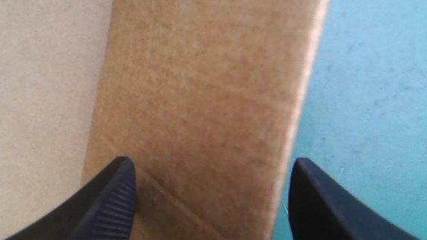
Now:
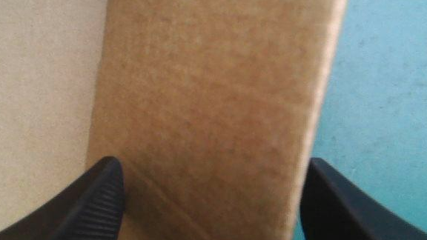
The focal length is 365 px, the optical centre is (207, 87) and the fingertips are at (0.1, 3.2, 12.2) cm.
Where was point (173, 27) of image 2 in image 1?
[172, 33]
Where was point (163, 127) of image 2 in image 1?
[161, 125]
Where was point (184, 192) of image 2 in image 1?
[179, 183]
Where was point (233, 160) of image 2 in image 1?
[225, 153]
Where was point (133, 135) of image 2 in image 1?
[133, 133]
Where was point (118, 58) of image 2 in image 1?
[120, 62]
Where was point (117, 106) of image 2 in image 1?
[118, 107]
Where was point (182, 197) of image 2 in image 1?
[178, 188]
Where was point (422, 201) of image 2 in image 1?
[407, 199]
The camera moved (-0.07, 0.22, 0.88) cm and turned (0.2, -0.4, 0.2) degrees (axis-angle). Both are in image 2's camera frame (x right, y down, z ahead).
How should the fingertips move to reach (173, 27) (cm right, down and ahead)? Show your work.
Match in image 1: (172, 33)
Lens distortion: small, but the shift is too small to rely on once the turn is undone
Estimated depth ≈ 11.5 cm
Right of the camera = (x − centre x) × depth / focal length = (173 − 207) × 11.5 / 365 = -1.1 cm
Down from the camera = (y − centre y) × depth / focal length = (27 − 87) × 11.5 / 365 = -1.9 cm
From the fingertips = (right, down, depth) − fingertips = (-1.1, -1.9, 11.5) − (0.1, 3.2, 12.2) = (-1.2, -5.1, -0.7) cm
Between the fingers? no
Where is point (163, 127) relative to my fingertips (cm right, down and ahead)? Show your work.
Match in image 1: (161, 125)
Lens distortion: small
With the camera's turn undone = (161, 125) rotated by (-0.2, 0.4, -0.2) degrees = (164, 126)
Shift in x = 164 − 163 = 1 px, too small to triangulate
Estimated depth ≈ 11.6 cm
Right of the camera = (x − centre x) × depth / focal length = (163 − 207) × 11.6 / 365 = -1.4 cm
Down from the camera = (y − centre y) × depth / focal length = (127 − 87) × 11.6 / 365 = 1.3 cm
From the fingertips = (right, down, depth) − fingertips = (-1.4, 1.3, 11.6) − (0.1, 3.2, 12.2) = (-1.5, -1.9, -0.6) cm
Between the fingers? no
